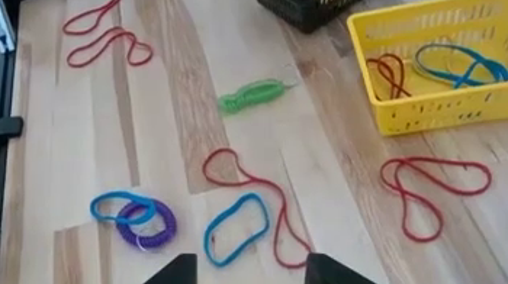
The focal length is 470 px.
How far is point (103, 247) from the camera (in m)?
0.416
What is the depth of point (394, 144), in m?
0.410
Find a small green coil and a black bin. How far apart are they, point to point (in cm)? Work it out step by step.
Small green coil: at (259, 93), depth ≈ 47.2 cm
Black bin: at (308, 13), depth ≈ 47.9 cm
Difference in the image plane ≈ 9.8 cm
Depth difference = 47.9 − 47.2 = 0.7 cm
Total distance = √(difference in the image plane² + depth difference²) = √(9.8² + 0.7²) = 9.8 cm
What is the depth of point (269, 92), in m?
0.470
